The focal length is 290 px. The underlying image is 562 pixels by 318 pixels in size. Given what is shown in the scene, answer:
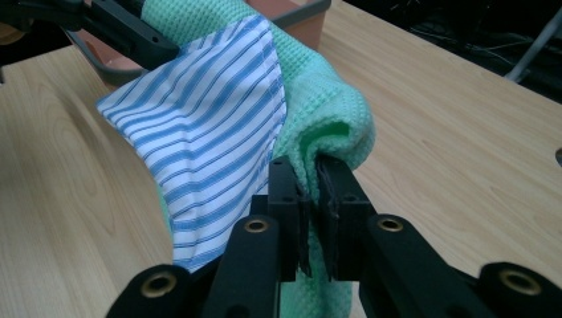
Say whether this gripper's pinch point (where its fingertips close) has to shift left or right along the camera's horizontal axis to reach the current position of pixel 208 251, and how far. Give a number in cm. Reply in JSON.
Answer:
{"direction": "left", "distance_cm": 3.5}

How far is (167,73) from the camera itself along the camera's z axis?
0.136 meters

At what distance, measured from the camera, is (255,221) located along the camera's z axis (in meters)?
0.068

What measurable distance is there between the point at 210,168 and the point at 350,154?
0.191 feet

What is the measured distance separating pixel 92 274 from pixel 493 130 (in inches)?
16.27

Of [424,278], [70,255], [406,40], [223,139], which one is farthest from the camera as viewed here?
[406,40]

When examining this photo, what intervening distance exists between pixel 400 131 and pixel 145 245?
27.5cm

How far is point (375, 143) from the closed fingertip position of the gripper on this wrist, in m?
0.214

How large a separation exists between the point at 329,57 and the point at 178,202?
13.74 inches

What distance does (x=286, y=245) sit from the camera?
7.3 centimetres

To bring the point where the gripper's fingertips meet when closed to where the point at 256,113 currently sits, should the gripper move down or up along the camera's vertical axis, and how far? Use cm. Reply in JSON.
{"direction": "up", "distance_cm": 2.5}

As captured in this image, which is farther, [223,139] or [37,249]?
[37,249]

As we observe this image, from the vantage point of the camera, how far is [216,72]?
12.2 centimetres

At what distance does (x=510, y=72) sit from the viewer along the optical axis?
142.7cm

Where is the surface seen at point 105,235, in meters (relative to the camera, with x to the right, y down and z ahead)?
(-0.145, 0.063, 0.237)

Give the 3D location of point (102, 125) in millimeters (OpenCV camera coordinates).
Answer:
(-197, -37, 317)

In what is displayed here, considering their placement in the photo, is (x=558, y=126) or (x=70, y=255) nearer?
(x=70, y=255)

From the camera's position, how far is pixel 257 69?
0.383 feet

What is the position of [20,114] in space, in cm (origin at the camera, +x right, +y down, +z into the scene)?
(-30.0, -5.1, 33.0)

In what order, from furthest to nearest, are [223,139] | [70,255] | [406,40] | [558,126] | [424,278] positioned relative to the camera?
1. [406,40]
2. [558,126]
3. [70,255]
4. [223,139]
5. [424,278]

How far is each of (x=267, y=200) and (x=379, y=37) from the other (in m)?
0.436

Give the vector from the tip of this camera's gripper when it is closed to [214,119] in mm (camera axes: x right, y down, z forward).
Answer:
(-39, -24, 17)

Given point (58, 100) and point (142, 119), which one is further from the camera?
point (58, 100)

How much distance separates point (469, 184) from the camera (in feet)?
0.896

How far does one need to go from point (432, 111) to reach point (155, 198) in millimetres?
315

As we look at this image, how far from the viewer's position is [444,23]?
1.784 m

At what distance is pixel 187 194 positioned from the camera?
11.2 cm
